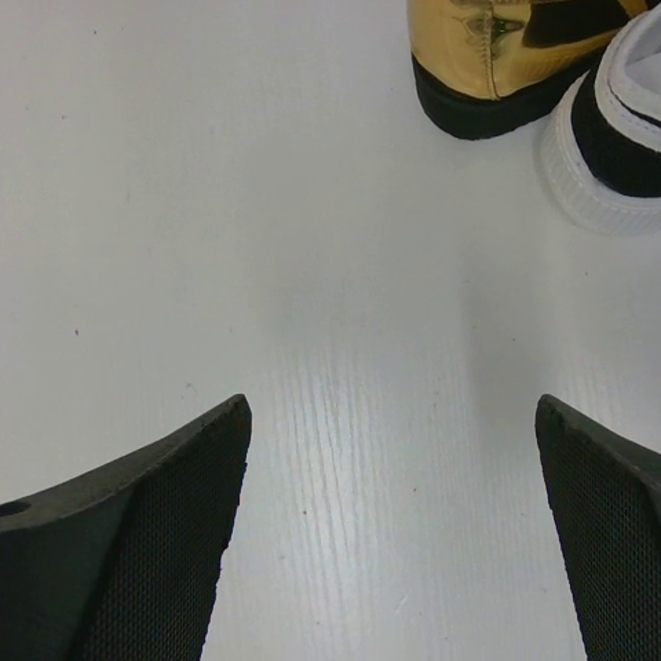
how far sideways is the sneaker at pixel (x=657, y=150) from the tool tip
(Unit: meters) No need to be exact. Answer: Right 0.10 m.
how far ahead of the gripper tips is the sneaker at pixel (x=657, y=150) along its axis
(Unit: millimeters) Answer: 98 mm.
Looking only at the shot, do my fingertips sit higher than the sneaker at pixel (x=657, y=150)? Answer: No.
